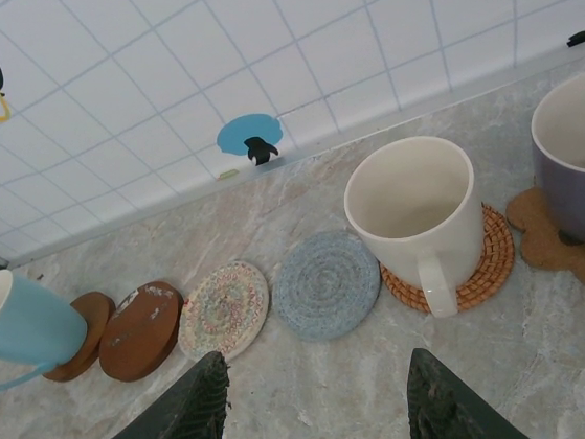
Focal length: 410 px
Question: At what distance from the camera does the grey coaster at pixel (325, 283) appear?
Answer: The grey coaster at pixel (325, 283) sits about 36.5 centimetres away.

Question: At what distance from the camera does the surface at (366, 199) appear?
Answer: The surface at (366, 199) sits about 28.3 centimetres away.

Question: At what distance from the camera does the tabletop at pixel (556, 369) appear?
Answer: The tabletop at pixel (556, 369) sits about 24.9 centimetres away.

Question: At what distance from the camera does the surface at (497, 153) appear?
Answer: The surface at (497, 153) sits about 36.3 centimetres away.

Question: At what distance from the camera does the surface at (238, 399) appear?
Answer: The surface at (238, 399) sits about 34.8 centimetres away.

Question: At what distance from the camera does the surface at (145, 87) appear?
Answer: The surface at (145, 87) sits about 48.0 centimetres away.

